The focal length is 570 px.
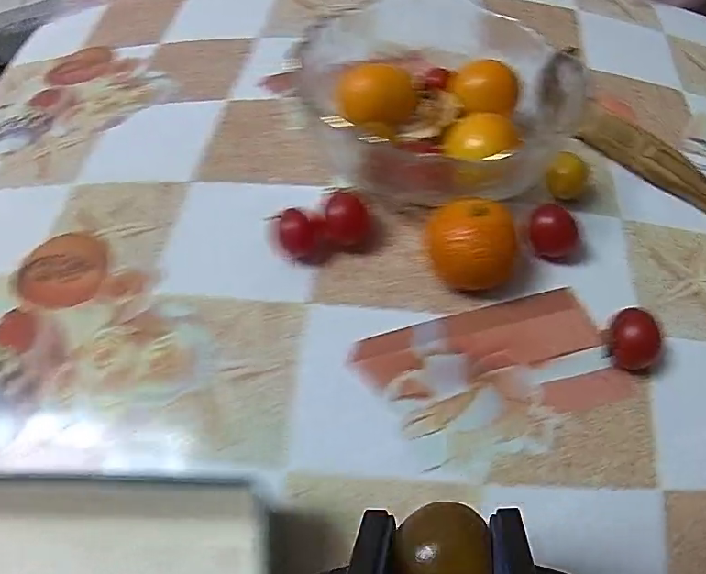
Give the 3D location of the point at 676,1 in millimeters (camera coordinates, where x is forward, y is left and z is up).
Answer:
(609, -410, 412)

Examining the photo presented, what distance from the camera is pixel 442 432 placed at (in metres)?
0.186

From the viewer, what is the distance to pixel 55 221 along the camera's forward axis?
24.8 centimetres

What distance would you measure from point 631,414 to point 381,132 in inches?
6.09

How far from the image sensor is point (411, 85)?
0.246 m

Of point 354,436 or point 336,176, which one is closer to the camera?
point 354,436

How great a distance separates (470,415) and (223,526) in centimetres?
9.2

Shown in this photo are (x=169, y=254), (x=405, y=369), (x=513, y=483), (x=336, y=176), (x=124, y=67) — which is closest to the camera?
(x=513, y=483)

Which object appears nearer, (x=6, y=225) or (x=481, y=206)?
(x=481, y=206)

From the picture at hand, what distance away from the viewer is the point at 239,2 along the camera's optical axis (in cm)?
34.4

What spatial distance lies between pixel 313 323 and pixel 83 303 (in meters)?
0.100

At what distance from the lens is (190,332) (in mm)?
210

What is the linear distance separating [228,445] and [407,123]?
155 mm

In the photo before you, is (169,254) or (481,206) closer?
(481,206)

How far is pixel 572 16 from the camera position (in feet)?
1.092

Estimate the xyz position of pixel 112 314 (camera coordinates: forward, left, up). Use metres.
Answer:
(0.216, 0.098, -0.008)

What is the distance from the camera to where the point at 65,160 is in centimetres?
27.2

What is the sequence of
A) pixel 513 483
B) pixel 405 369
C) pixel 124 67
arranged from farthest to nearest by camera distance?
pixel 124 67 > pixel 405 369 > pixel 513 483

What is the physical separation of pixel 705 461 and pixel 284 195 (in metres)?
0.206

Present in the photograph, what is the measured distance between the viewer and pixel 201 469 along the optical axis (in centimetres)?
18.1

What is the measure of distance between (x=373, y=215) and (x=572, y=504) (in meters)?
0.141

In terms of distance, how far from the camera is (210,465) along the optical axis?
18.1 centimetres

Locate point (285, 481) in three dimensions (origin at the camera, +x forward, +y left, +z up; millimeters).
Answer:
(178, 23, -63)
